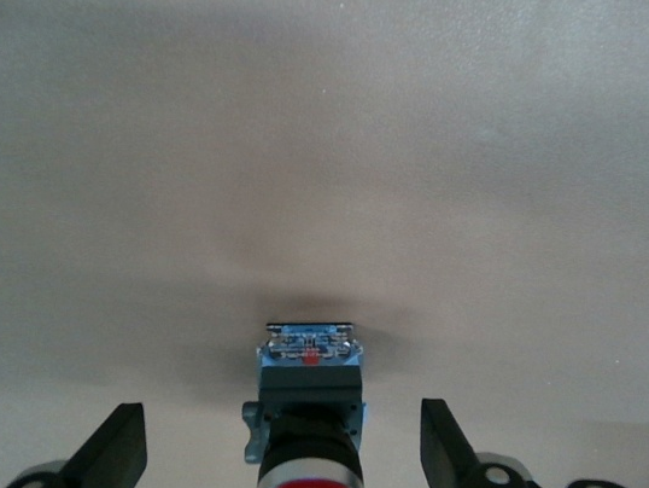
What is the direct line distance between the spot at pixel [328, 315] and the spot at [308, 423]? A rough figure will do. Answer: About 5 cm.
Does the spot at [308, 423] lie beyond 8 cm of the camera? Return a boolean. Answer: true
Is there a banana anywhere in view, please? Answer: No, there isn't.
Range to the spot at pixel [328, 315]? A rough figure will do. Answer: That's 18 cm.
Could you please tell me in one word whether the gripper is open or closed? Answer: Open
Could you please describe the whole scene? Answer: The photo shows a plain, greyish-beige surface with soft shadows across it. At the bottom centre is a dark device with a blue circuit board at its far end and a pale ring with something red inside at its near end. A black gripper finger reaches in on either side of it.
